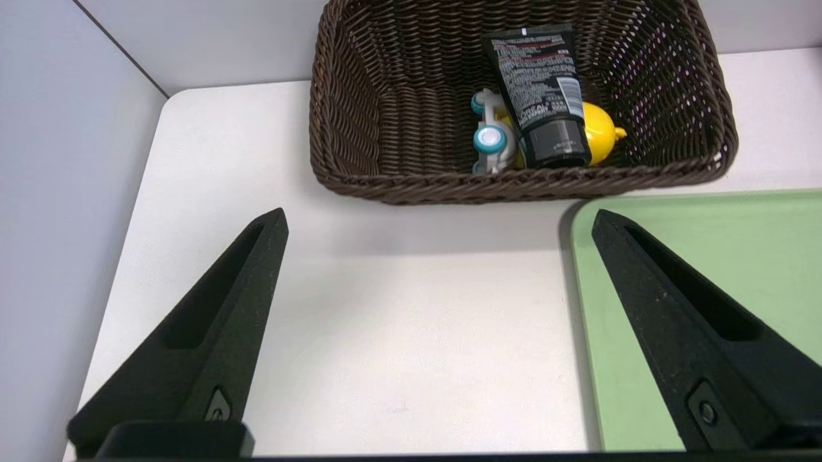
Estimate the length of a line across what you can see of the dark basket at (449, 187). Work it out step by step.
Real size ≈ 30.0 cm
Opposite edges: (309, 102), (731, 102)
Size in pixels = 731 - 309 = 422 px
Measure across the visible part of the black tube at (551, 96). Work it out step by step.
Real size ≈ 5.7 cm
Opposite edges: (505, 104), (582, 92)
Size in pixels = √((582 - 505)² + (104 - 92)²) = 78 px
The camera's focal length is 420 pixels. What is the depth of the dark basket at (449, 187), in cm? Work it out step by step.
Distance = focal length × real size / size in pixels = 420 × 30.0 / 422 = 29.9 cm
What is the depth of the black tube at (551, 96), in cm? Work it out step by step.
Distance = focal length × real size / size in pixels = 420 × 5.7 / 78 = 30.7 cm
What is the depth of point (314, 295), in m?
0.371
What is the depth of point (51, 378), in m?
0.341
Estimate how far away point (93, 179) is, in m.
0.385
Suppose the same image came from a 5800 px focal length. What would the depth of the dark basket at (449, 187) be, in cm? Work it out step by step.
Distance = focal length × real size / size in pixels = 5800 × 30.0 / 422 = 412.3 cm
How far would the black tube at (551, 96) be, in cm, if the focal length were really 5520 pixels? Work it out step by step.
Distance = focal length × real size / size in pixels = 5520 × 5.7 / 78 = 403.4 cm
